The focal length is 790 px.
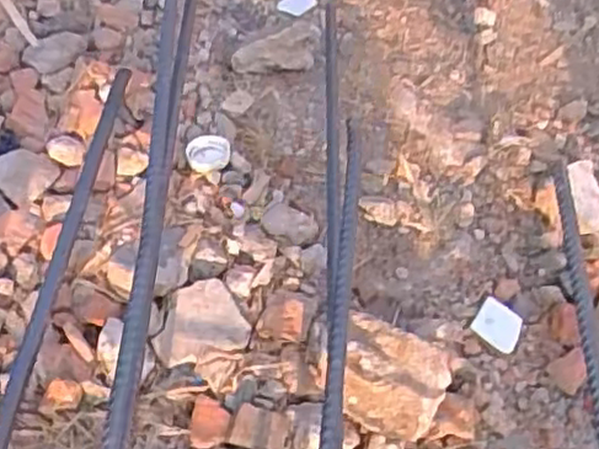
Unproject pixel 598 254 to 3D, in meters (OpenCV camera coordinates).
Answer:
(0.248, 0.025, 0.687)

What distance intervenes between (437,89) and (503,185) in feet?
0.40

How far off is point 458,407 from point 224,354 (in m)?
0.17

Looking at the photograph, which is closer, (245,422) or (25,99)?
(245,422)

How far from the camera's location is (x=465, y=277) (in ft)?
2.15

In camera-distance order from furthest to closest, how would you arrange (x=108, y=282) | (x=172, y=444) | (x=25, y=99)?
(x=25, y=99) > (x=108, y=282) > (x=172, y=444)

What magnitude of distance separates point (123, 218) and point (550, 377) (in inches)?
14.08

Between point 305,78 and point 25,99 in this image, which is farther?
point 305,78

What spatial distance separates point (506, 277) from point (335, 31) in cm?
31.1

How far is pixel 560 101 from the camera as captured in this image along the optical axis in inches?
31.62

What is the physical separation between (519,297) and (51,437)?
0.38 m

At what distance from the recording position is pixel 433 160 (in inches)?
28.41

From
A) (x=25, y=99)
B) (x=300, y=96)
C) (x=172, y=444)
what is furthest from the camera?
(x=300, y=96)

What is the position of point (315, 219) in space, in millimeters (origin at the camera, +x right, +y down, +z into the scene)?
(13, -4, 674)

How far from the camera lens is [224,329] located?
1.970 ft

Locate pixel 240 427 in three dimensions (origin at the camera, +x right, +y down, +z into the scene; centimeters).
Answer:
(-4.2, 14.3, 55.6)

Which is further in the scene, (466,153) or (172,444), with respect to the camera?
(466,153)

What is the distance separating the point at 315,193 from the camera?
2.266ft

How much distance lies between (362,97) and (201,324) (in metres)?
0.29

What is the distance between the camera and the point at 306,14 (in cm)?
81.5

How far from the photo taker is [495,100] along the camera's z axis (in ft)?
2.59

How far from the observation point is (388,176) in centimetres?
71.0

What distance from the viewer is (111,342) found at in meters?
0.58
